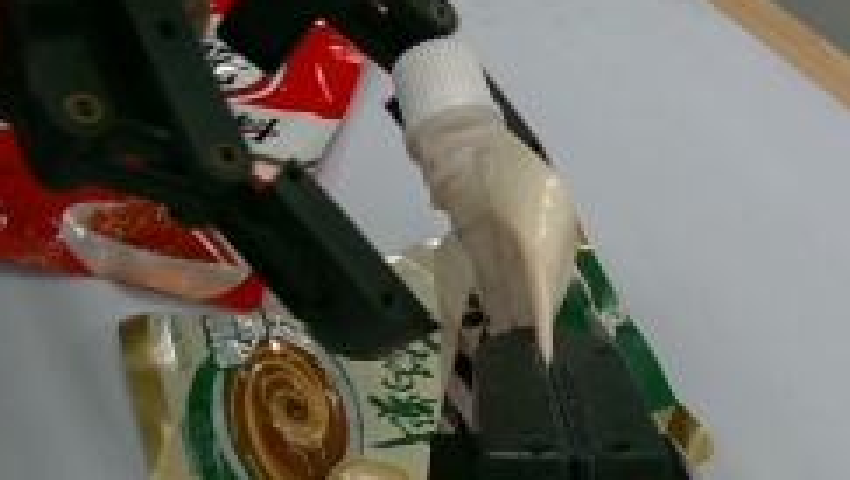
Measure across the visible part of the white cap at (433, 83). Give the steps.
Physical size ~ 1.9 cm
Opposite edges: (398, 89), (485, 76)
Apparent size = sqrt((485 - 398)**2 + (89 - 76)**2) = 88 px
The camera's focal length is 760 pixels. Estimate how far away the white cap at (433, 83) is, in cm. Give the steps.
Distance = focal length * physical size / apparent size = 760 * 1.9 / 88 = 16.4 cm
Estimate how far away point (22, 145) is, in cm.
12.5
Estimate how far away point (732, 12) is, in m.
0.53
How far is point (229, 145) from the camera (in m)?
0.13
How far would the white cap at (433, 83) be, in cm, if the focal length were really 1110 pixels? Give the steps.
Distance = focal length * physical size / apparent size = 1110 * 1.9 / 88 = 24.0 cm
